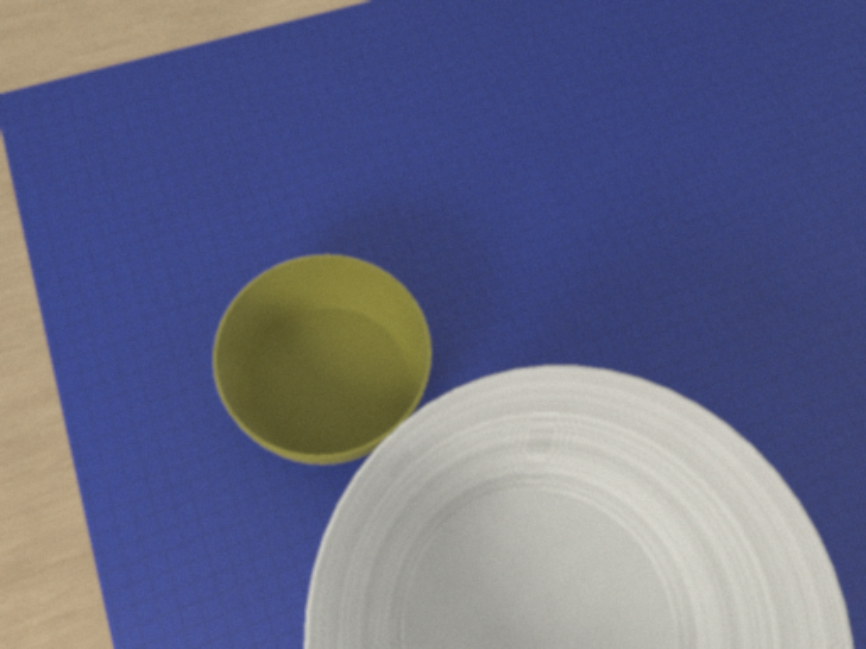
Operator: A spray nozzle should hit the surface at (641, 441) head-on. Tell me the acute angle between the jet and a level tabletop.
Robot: 23 deg
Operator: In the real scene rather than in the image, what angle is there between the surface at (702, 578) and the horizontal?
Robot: 59 deg
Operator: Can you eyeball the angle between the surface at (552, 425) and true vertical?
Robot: 25 deg
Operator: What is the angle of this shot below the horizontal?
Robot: 68 deg
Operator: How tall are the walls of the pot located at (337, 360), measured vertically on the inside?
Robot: 5 cm
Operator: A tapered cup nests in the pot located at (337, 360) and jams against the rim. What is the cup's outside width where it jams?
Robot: 12 cm
